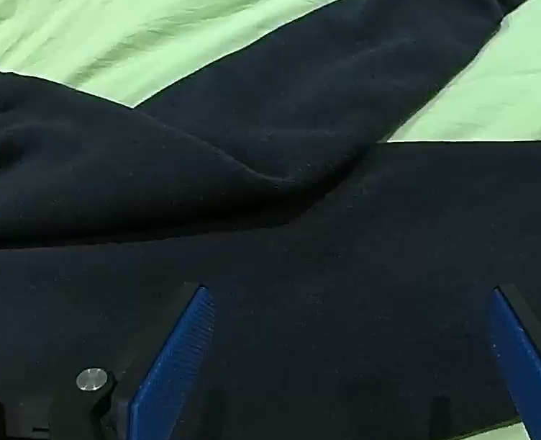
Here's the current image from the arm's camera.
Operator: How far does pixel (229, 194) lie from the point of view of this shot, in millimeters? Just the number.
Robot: 206
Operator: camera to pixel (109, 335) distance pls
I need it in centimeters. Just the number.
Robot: 18.5
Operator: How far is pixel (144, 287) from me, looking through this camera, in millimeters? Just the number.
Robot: 197
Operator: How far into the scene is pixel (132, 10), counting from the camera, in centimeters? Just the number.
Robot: 32.4
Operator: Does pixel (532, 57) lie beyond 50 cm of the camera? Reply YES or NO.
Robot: NO
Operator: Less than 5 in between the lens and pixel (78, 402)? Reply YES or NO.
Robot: YES
